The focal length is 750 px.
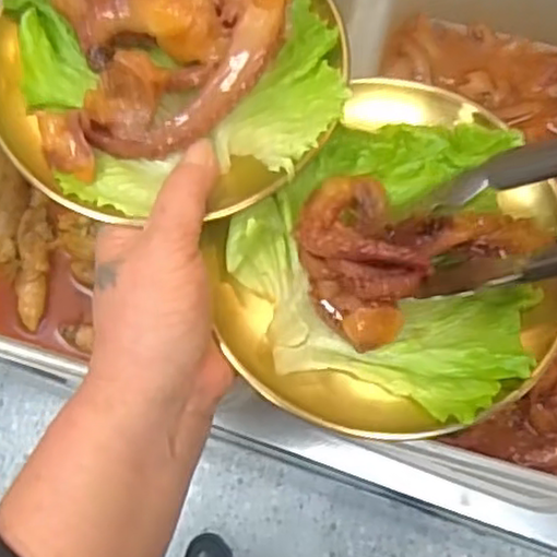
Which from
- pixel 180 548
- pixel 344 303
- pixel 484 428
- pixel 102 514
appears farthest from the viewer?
pixel 180 548

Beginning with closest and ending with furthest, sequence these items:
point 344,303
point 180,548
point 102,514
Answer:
point 102,514
point 344,303
point 180,548

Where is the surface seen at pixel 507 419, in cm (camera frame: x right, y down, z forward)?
(13.4, 8.3, 45.1)

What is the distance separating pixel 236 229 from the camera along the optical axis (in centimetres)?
33.0

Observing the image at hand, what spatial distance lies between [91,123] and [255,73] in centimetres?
7.4

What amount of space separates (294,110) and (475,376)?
0.456 ft

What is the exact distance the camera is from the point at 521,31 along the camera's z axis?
51.2cm

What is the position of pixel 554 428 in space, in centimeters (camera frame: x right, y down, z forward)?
(16.0, 8.8, 44.8)

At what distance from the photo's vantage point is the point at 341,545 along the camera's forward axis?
1.222 metres

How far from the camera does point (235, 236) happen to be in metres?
0.329

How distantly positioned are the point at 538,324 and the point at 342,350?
89 millimetres

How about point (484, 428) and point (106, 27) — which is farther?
point (484, 428)

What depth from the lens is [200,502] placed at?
1234 millimetres

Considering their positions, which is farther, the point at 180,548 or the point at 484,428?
the point at 180,548

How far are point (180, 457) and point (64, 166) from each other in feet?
0.442

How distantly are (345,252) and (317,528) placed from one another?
102.4 cm

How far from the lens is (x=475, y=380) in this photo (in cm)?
32.0

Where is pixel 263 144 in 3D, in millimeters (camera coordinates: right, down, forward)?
(-7, -56, 319)

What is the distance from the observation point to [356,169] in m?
0.355

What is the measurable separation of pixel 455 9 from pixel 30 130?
11.97 inches

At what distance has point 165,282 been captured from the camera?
290 mm

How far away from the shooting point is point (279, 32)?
13.02 inches

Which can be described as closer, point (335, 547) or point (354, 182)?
point (354, 182)
